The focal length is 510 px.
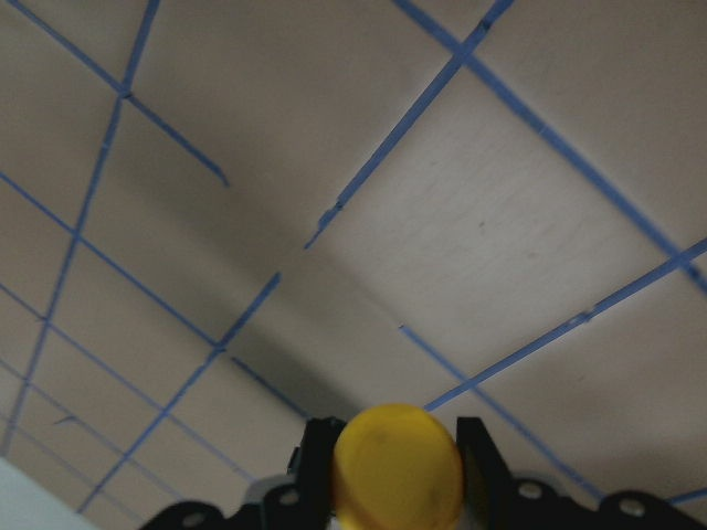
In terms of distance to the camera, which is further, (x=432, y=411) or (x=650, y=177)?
(x=432, y=411)

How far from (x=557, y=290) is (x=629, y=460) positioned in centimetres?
23.6

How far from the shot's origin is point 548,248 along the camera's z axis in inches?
17.60

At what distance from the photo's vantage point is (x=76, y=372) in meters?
0.876

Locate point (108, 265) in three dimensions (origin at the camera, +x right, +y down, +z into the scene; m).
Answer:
(-0.333, 0.005, 0.676)

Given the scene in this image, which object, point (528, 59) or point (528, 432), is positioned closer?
point (528, 59)

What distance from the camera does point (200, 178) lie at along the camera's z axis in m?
0.537

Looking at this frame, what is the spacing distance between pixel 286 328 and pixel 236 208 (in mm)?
165

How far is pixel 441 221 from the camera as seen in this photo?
1.535 ft

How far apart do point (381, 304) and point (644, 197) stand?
26.8 centimetres

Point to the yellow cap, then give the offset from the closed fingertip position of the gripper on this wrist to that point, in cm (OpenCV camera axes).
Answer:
(398,465), offset (-0.1, -0.6, -2.4)

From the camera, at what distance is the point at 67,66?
0.516 m

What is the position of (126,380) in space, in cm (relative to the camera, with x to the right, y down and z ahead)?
(-38.1, 19.4, 83.3)

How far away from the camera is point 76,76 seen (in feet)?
1.704

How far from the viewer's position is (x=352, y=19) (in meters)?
0.396

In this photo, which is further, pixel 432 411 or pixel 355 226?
pixel 432 411

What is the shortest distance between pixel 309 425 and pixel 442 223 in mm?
341

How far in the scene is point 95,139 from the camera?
1.832 ft
